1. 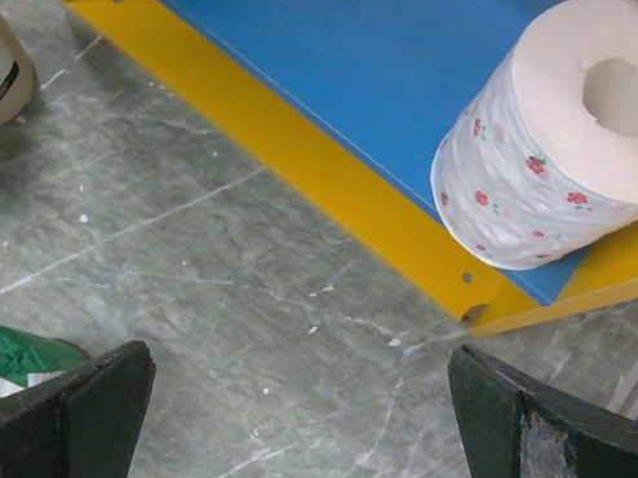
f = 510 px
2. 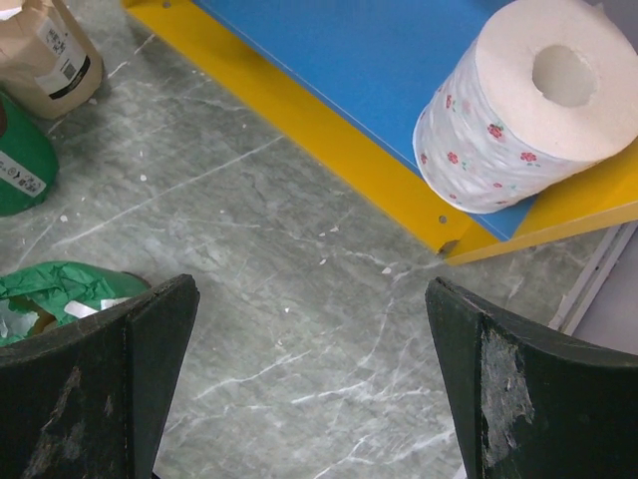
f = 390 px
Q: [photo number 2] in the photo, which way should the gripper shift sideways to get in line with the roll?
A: Right
